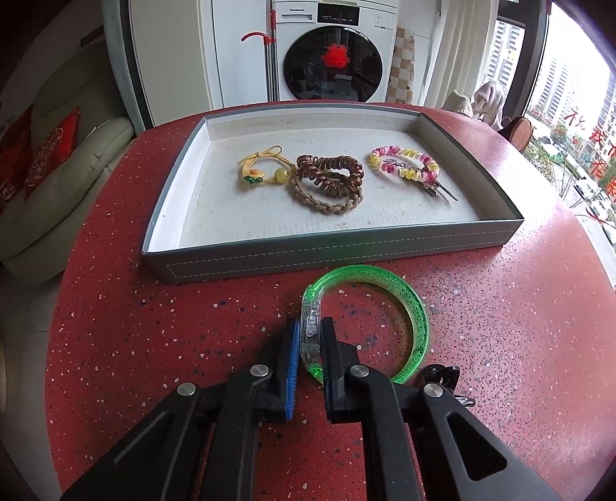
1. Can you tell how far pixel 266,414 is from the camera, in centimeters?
6.5 centimeters
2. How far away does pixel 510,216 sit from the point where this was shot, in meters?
0.157 meters
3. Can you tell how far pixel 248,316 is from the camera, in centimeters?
13.5 centimeters
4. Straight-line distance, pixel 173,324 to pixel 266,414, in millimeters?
98 millimeters
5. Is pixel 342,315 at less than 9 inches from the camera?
Yes
